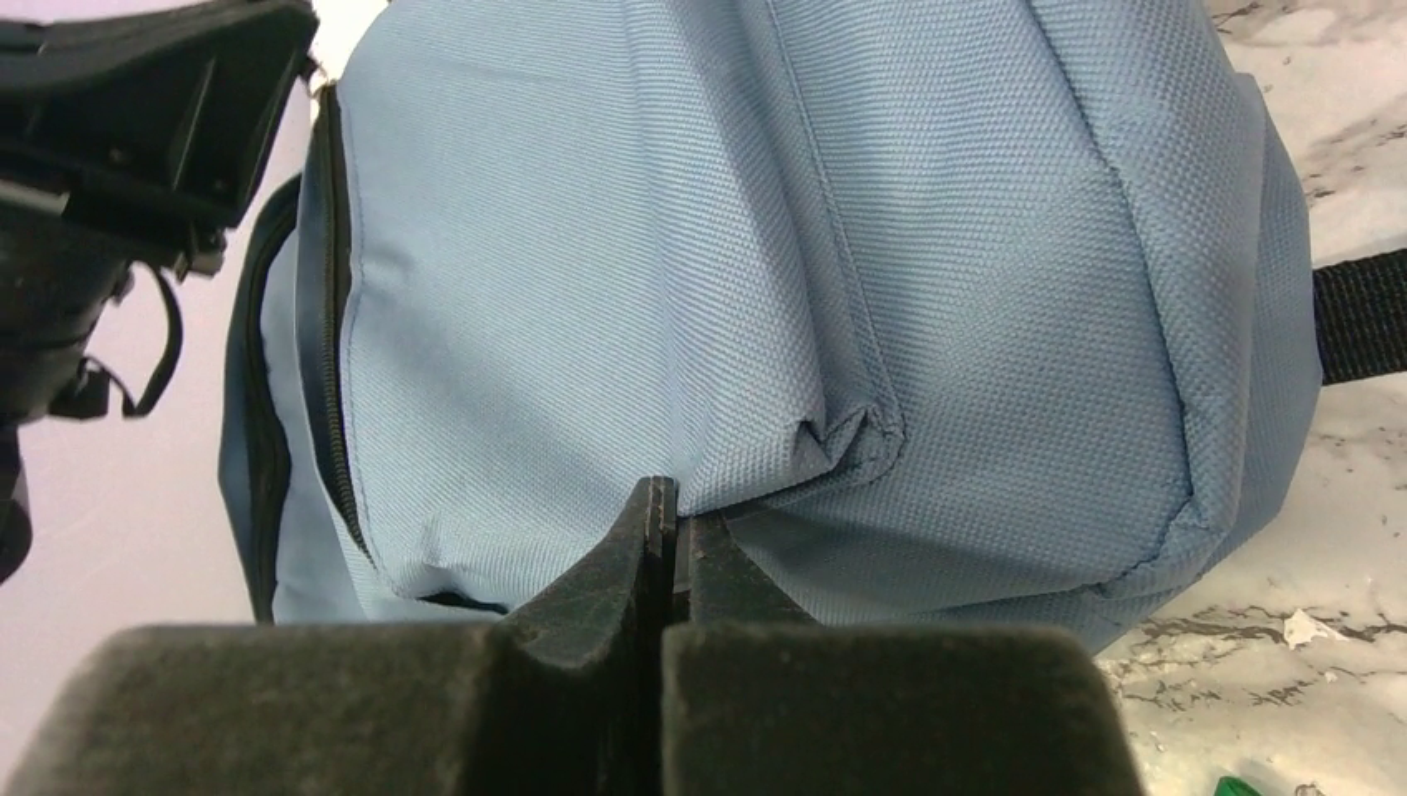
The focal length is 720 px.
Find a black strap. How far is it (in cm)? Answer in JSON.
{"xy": [1361, 286], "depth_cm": 15.2}
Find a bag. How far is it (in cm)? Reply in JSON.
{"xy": [847, 261], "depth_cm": 15.2}
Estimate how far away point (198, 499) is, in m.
0.665
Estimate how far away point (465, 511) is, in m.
0.183
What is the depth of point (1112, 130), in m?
0.122
